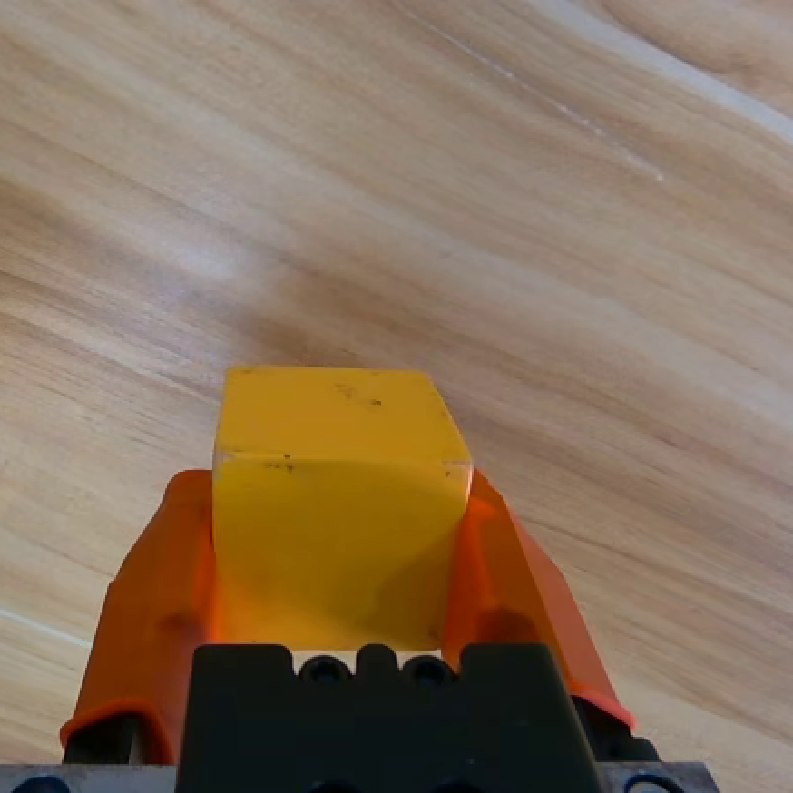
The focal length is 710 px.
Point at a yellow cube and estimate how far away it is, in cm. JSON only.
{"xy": [342, 463], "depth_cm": 11.4}
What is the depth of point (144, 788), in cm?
7.7
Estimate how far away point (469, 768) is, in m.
0.07
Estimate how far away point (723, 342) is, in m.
0.19
